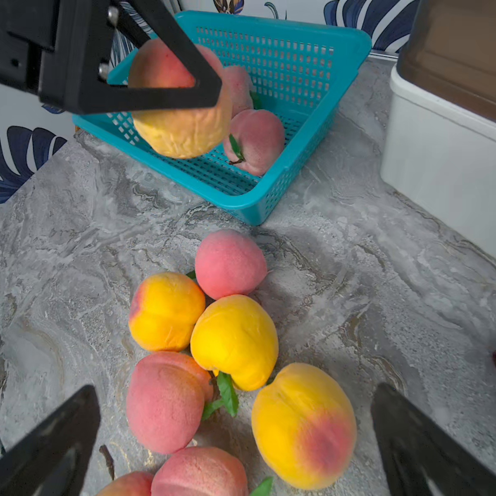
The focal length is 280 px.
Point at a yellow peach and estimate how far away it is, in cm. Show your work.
Position in the image: (304, 425)
Opposite edges: (268, 465), (343, 391)
Span in pixels = √((343 − 268)² + (465 − 391)²) = 105 px
Real span ≈ 7.5 cm
Distance from the camera = focal length × real span / span in pixels = 280 × 7.5 / 105 = 20.0 cm
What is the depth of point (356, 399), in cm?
25.7
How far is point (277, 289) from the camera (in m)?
0.323
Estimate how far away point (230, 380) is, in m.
0.243
